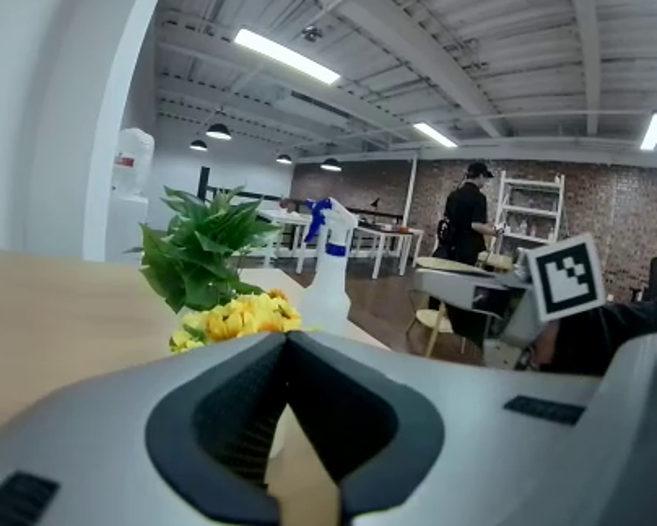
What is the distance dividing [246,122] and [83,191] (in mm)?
4261

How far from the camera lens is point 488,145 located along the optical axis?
401.6 cm

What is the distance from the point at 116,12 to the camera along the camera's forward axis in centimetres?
44.1

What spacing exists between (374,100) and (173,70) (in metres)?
3.551

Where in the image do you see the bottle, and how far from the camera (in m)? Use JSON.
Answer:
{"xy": [326, 271], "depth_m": 0.426}

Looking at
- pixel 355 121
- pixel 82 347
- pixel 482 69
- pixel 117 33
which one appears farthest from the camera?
pixel 355 121

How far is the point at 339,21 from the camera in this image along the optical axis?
1795 millimetres

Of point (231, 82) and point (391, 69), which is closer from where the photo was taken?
point (391, 69)

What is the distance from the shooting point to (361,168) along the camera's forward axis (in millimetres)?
4758

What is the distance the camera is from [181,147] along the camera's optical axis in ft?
12.371

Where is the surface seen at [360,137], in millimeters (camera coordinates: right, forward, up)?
(702, 4537, 2489)

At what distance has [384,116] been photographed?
403.4 centimetres

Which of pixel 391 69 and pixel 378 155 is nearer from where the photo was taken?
pixel 391 69

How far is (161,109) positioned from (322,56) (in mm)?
3218

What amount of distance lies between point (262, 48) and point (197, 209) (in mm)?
2351

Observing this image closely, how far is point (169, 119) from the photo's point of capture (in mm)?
3483

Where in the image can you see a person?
(472, 222)

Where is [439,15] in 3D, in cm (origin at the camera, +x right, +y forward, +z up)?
(118.6, 154.1, 224.0)

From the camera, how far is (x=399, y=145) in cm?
465.7
